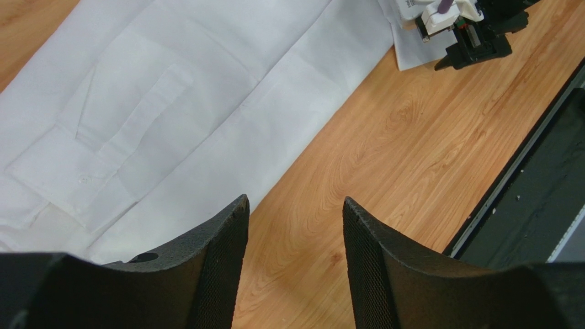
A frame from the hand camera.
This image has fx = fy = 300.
| measured depth of point (112,165) | 30.5 centimetres |
| depth at point (42,66) | 28.9 centimetres |
| point (36,131) → point (146,219) length | 13.6 centimetres |
| depth of point (146,219) | 31.2 centimetres |
| depth to point (70,158) | 29.7 centimetres |
| point (36,131) distance from viewpoint | 29.1 centimetres |
